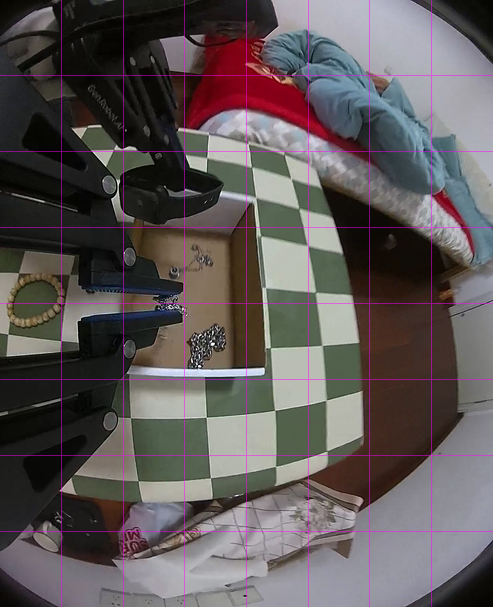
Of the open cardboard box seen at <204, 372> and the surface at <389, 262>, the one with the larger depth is the surface at <389, 262>.
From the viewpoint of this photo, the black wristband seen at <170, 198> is 143 mm away.
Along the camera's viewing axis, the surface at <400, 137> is 349 mm out.
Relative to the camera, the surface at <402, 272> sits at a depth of 1233 mm.
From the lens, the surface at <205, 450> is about 218 mm away.
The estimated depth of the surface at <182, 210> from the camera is 156 mm.
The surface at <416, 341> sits 1101 mm from the camera.
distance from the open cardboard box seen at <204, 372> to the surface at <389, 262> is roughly 1424 mm
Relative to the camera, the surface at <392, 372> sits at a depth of 957 mm.
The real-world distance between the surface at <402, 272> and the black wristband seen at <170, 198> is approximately 1581 mm.
